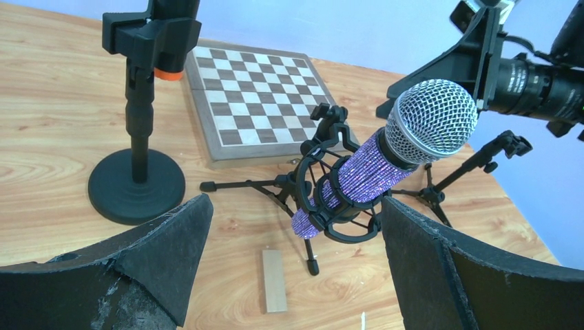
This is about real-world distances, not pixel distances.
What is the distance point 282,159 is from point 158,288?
0.399 m

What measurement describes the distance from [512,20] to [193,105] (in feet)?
2.788

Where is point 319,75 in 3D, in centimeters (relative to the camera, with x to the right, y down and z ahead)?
(5.0, -20.8, 66.7)

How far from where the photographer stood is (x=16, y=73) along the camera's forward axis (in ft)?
1.340

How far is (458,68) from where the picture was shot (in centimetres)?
29.3

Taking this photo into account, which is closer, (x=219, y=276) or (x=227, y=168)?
(x=219, y=276)

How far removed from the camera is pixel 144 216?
0.349 metres

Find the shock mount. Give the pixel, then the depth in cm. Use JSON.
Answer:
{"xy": [337, 199], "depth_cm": 25.9}

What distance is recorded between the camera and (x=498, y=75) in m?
0.300

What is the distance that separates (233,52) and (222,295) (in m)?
0.453

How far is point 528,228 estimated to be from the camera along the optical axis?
0.675 metres

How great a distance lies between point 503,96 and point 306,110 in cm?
33.2

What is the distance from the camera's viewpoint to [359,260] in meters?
0.447

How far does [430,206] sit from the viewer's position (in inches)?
22.27

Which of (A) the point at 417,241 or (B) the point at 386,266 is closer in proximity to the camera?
(A) the point at 417,241

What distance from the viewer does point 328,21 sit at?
0.682 metres

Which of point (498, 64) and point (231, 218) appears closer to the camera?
point (498, 64)

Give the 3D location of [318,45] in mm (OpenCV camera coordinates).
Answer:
(52, -302, 729)
